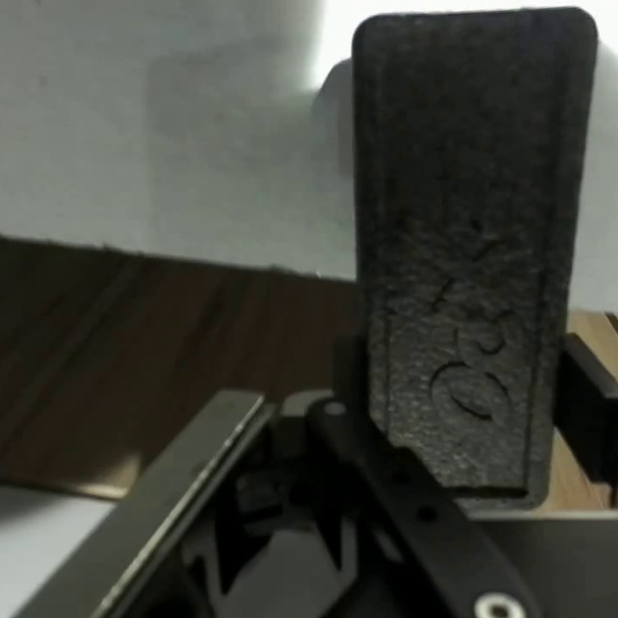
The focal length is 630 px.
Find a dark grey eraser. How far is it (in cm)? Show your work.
Location: (472, 172)
Endpoints: (356, 261), (571, 258)
Span in pixels = √((571 - 356)² + (261 - 258)²) = 215 px
True span ≈ 4.9 cm
Distance from the camera = focal length · true span / span in pixels = 630 · 4.9 / 215 = 14.4 cm
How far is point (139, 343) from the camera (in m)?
0.458
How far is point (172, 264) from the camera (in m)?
0.566
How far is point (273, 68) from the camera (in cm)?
18.8
